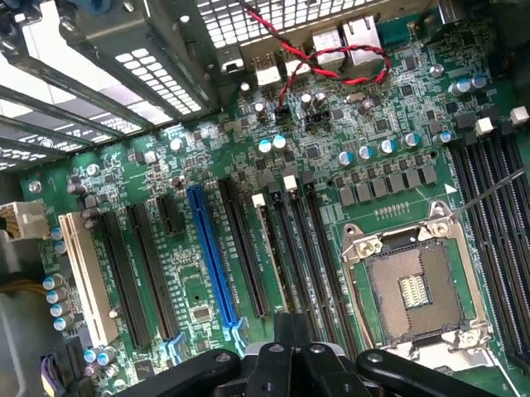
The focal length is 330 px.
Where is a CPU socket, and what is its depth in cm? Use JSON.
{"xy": [414, 289], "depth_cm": 20.4}
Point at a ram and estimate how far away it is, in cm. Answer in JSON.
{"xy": [272, 248], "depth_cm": 20.5}
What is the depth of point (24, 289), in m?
0.203
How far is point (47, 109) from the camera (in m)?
0.144
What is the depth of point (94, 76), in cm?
12.9
